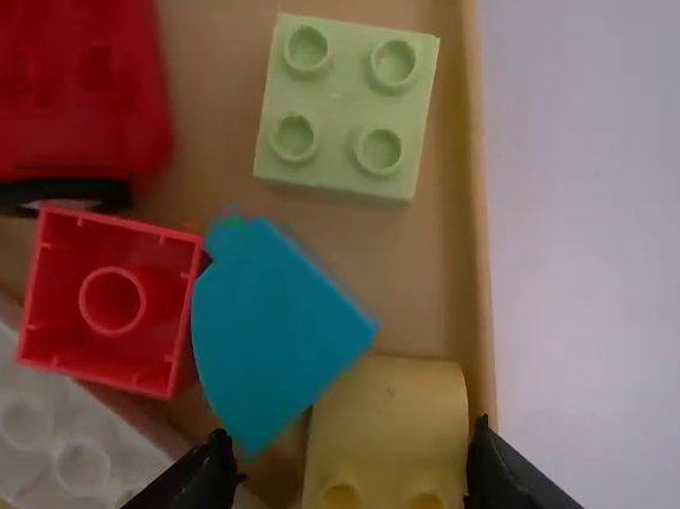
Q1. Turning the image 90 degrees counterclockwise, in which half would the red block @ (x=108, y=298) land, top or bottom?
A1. bottom

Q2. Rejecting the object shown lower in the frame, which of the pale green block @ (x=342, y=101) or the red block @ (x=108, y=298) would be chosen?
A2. the pale green block

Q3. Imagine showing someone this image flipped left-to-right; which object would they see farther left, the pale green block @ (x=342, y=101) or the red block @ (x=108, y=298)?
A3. the pale green block

